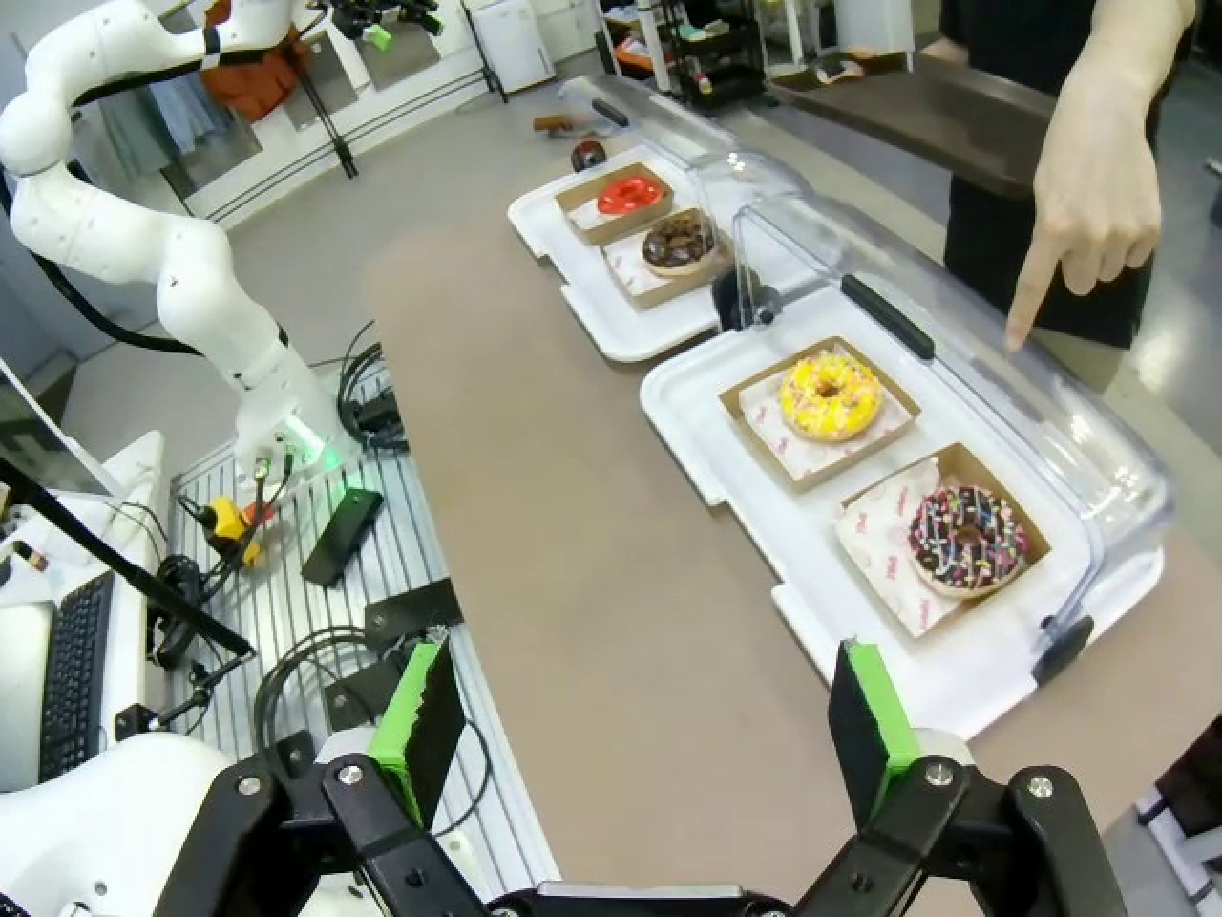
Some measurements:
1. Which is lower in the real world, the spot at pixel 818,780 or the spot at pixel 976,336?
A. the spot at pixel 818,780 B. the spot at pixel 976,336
A
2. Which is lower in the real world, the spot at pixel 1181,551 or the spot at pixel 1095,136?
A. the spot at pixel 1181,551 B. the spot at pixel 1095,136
A
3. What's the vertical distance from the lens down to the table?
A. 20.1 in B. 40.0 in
A
